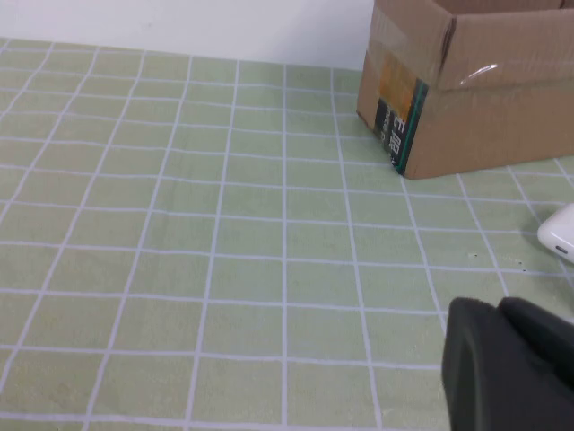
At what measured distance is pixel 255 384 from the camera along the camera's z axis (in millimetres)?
296

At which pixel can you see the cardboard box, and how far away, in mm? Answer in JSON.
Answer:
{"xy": [475, 89], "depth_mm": 402}

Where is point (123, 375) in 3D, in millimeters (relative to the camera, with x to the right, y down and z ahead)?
(-86, 80, 295)

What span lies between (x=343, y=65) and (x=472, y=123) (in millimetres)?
206

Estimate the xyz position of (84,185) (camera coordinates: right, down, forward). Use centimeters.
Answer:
(-15.2, -3.2, 41.7)

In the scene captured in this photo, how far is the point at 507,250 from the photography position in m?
0.392

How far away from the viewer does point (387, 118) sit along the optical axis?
45.6 cm

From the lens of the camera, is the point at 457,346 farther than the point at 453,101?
No

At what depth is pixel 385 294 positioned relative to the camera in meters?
0.352

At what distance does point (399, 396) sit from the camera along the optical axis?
0.975ft

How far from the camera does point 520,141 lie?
45.7cm

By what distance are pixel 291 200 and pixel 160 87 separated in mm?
211

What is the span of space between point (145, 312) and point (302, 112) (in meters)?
0.273

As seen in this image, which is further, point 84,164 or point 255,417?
point 84,164

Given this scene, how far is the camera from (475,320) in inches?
3.89

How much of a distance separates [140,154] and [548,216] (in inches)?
12.95

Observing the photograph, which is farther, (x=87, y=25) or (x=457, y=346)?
(x=87, y=25)

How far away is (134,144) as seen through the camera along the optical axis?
0.463m
